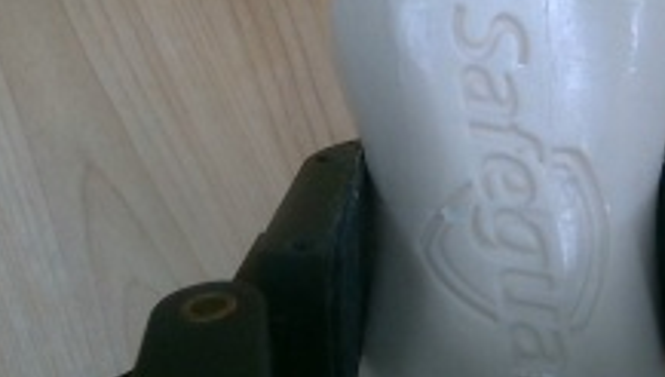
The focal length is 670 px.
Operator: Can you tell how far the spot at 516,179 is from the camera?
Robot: Roughly 7.9 cm.
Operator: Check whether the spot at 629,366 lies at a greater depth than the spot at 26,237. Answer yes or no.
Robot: No.
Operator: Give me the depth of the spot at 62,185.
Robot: Roughly 18.2 cm.
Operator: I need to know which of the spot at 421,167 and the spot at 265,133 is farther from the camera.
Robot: The spot at 265,133.
